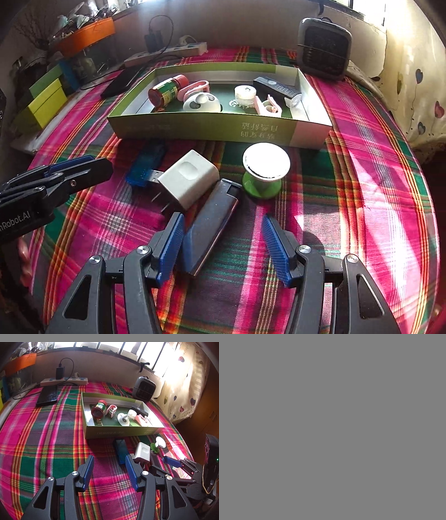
What is the depth value of the plaid cloth at (41,440), in centimeters? Leave out the unit.
12.7

Estimate how far from the lens the spot at pixel (55,474) is. (in centimeters) Leave out the unit.
10.3

Check which of the spot at pixel (103,372) and the spot at pixel (119,478) is farther from the camera.
spot at pixel (103,372)

what's the real distance the plaid cloth at (41,440) to the spot at pixel (176,465)
(in centimeters) Leave out the unit.
30.4

Which one is closer to the lens, the spot at pixel (176,465) or the spot at pixel (138,477), in this image?
spot at pixel (138,477)

Say which is more distant from the camera: the spot at pixel (137,472) or the spot at pixel (61,466).
spot at pixel (61,466)

Checking: how far is the spot at pixel (61,466) from the spot at pixel (138,477), in centimeters? Leave out the unit.
11.5

